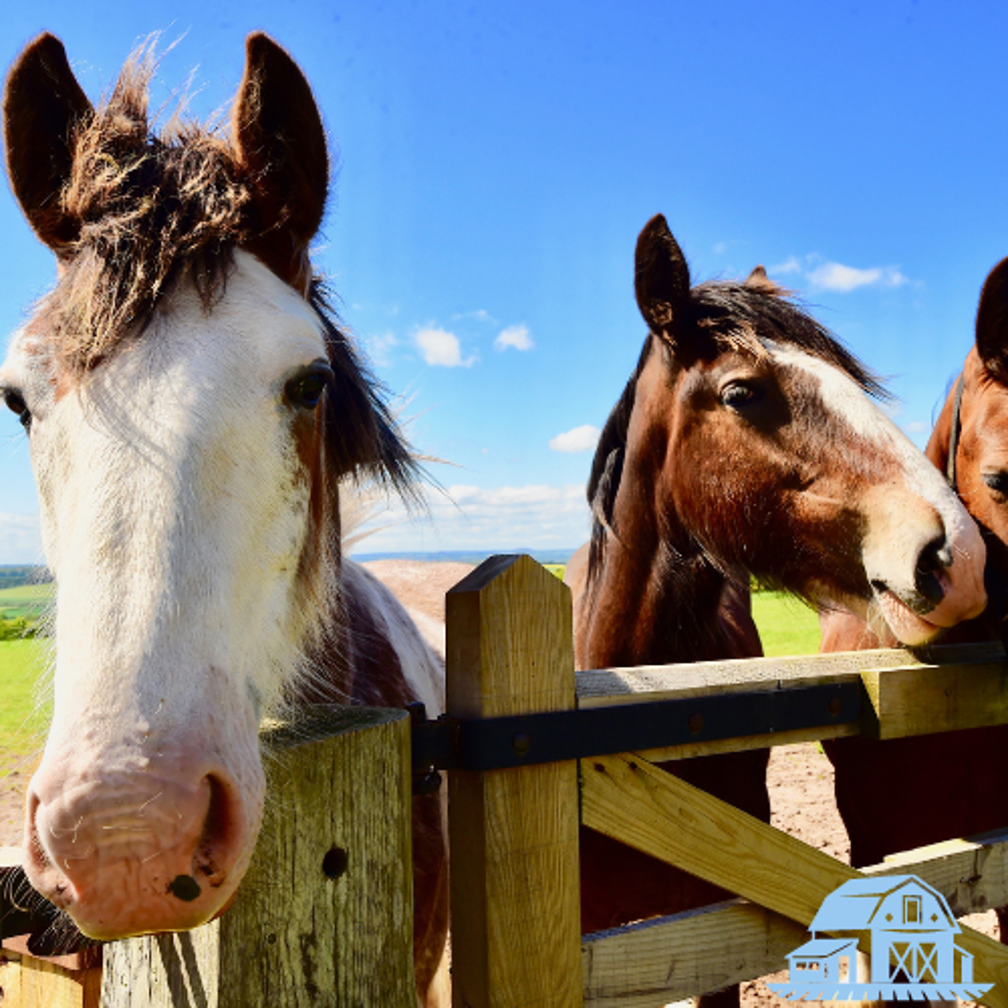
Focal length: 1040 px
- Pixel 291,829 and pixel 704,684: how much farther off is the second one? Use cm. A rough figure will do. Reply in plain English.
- In this image, pixel 704,684 is behind pixel 291,829 by roughly 32 centimeters.
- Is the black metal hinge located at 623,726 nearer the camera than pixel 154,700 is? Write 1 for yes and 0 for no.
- 0
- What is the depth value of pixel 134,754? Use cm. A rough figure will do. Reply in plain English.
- Pixel 134,754 sits 96 centimeters from the camera.
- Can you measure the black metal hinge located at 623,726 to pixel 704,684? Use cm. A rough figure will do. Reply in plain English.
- A straight line from the black metal hinge located at 623,726 to pixel 704,684 would be 17 centimeters long.
